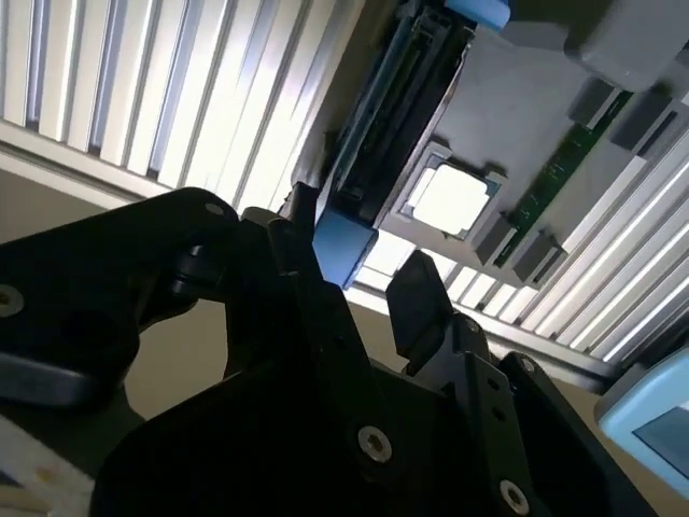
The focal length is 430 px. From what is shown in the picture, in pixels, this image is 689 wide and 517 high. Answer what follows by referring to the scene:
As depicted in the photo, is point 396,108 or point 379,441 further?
point 396,108

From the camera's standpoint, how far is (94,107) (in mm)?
278

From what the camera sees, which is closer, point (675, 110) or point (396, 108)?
point (396, 108)

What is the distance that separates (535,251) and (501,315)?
7.3 cm

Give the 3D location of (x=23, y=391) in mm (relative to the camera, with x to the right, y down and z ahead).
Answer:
(-45, 19, 59)

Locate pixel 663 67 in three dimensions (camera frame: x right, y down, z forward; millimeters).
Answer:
(102, -60, 134)

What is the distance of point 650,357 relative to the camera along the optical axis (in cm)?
38.2

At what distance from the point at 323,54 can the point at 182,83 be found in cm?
9.2

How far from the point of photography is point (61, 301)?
0.220 ft

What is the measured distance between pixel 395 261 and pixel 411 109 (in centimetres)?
22.2

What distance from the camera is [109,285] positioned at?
0.07 metres

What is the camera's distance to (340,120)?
27.2 centimetres

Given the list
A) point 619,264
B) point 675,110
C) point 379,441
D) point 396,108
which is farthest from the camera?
point 619,264

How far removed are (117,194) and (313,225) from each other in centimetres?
23.9

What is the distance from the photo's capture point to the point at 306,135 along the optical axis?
283mm

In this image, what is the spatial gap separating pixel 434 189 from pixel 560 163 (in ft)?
0.28

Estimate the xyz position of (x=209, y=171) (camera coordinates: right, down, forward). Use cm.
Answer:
(-9.4, -6.0, 30.0)

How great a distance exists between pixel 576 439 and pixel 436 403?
0.106 ft

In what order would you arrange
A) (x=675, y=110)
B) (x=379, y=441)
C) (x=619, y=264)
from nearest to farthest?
(x=379, y=441) → (x=675, y=110) → (x=619, y=264)

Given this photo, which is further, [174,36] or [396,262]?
[396,262]

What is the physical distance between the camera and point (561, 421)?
96mm

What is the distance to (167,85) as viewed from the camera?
0.27 metres

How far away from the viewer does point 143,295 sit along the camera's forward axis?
0.277ft
